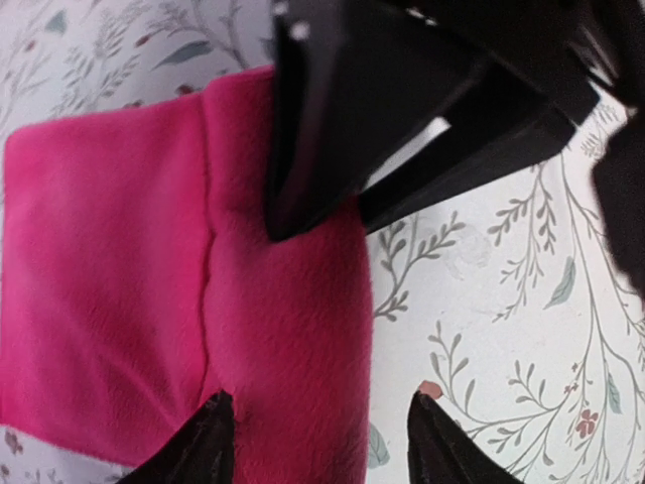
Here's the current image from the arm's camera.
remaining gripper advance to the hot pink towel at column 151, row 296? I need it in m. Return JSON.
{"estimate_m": 0.033}

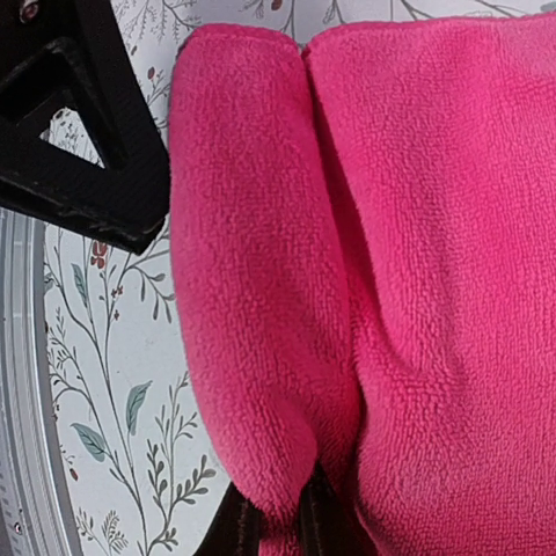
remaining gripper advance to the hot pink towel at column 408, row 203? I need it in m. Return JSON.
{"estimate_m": 0.027}

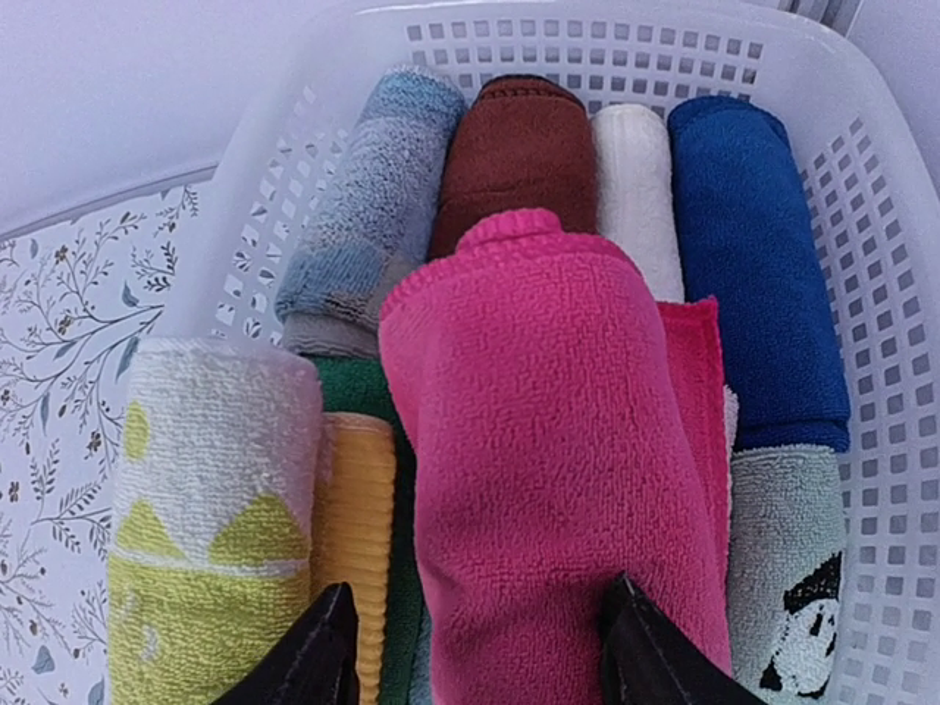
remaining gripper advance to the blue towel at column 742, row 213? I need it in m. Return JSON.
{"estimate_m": 0.116}

